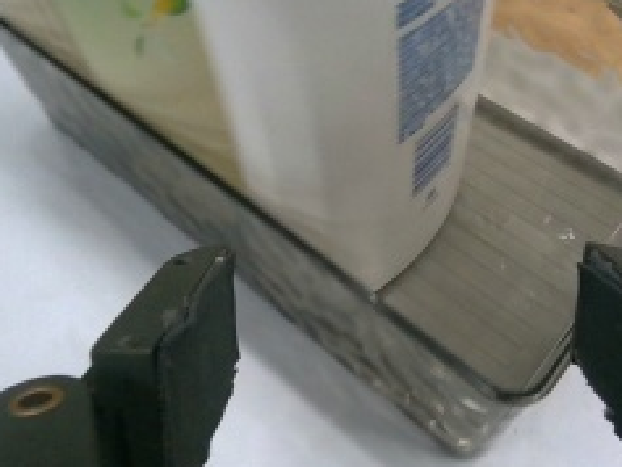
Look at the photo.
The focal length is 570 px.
the white bottle at (x=352, y=80) depth value: 13.2 cm
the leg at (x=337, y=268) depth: not in view
